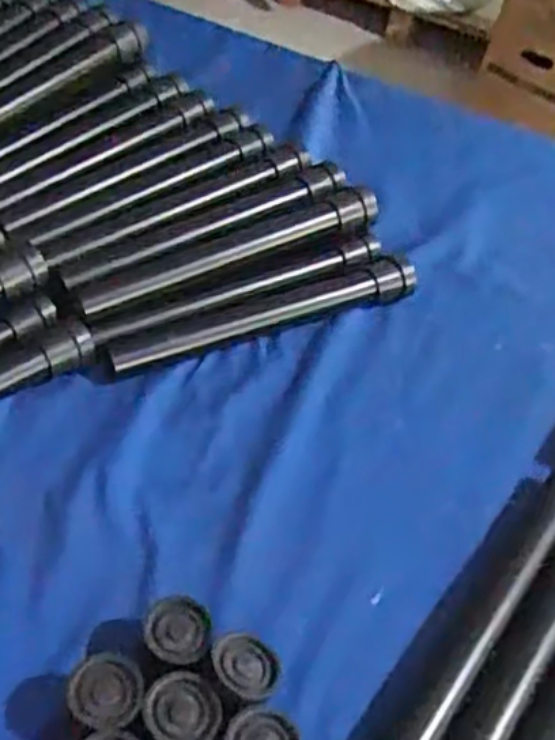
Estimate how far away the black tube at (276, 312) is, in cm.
59.2
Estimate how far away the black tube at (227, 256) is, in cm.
59.8
